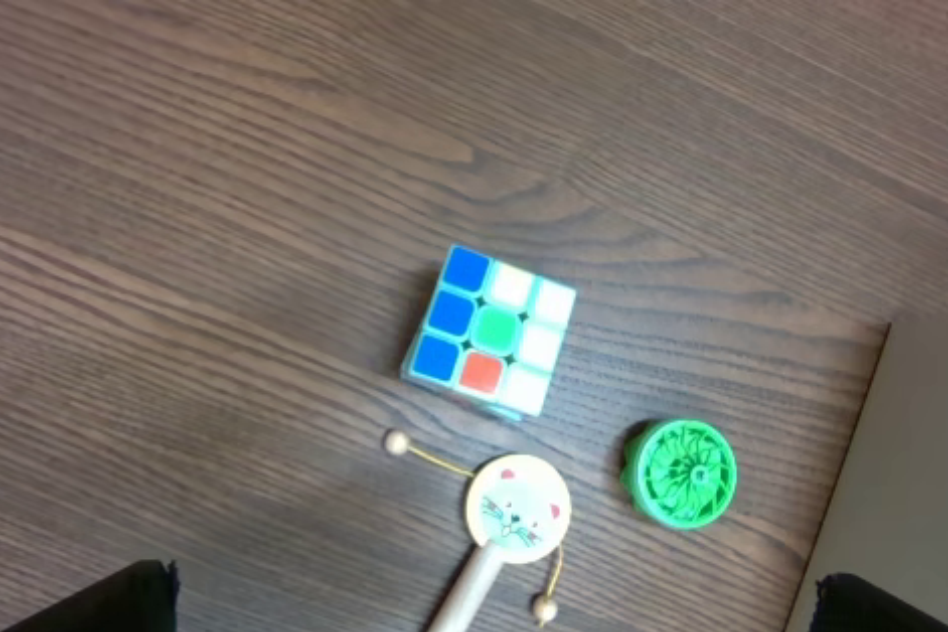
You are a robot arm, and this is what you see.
[request] depth from camera for the green round disc
(in centimetres)
[reply] 30.9
[request] For the green round disc, is its width over 10 cm? Answer yes or no.
[reply] No.
[request] Find the distance between the coloured puzzle cube at column 490, row 327 and the green round disc at column 681, row 474. (in centimetres)
[reply] 12.1
[request] Need depth of the coloured puzzle cube from the camera. (in centimetres)
[reply] 26.3
